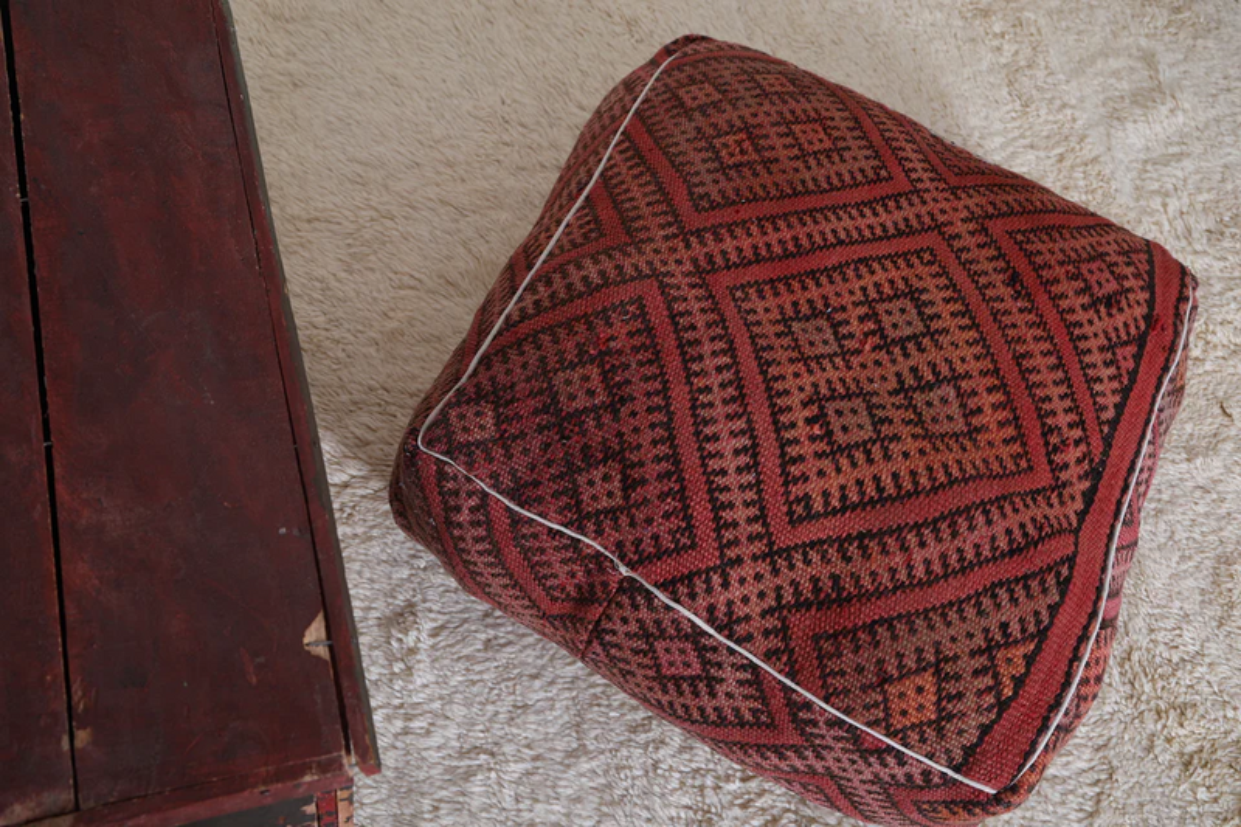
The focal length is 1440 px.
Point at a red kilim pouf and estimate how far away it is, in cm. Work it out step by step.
Position in the image: (808, 435)
Edges: (542, 217), (1100, 671)
Size in the image = √((1100 - 542)² + (671 - 217)²) = 719 px
Actual size ≈ 57.0 cm
Distance from the camera = focal length × actual size / size in the image = 1440 × 57.0 / 719 = 114.2 cm
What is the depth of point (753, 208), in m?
1.201
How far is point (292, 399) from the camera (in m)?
0.999
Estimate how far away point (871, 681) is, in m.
1.077
